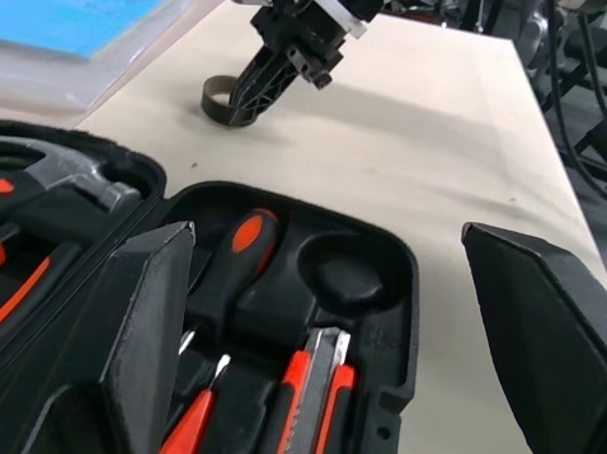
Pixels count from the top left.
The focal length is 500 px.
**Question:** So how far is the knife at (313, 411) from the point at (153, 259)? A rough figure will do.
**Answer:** 0.15 metres

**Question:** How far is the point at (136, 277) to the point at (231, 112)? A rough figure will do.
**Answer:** 0.34 metres

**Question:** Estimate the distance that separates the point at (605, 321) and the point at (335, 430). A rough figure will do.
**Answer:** 0.15 metres

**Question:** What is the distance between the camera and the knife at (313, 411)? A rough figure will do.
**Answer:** 0.20 metres

